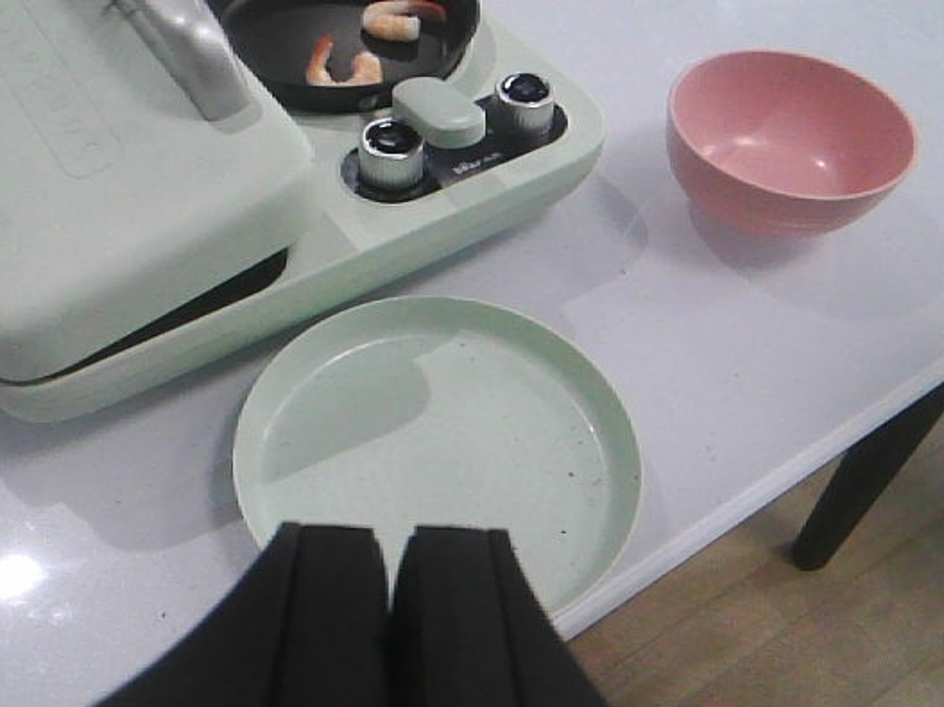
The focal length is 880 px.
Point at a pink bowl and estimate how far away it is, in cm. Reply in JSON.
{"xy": [785, 144], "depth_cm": 55.1}
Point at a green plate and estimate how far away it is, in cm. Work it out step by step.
Position in the image: (412, 412)
Opposite edges: (250, 395), (637, 485)
Apparent span = sqrt((637 - 250)^2 + (485 - 395)^2) = 397 px
Real span ≈ 18.5 cm
Depth = focal length * real span / apparent span = 880 * 18.5 / 397 = 41.0 cm
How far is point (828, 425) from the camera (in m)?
0.441
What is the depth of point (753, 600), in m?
1.242
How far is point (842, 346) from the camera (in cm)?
47.3
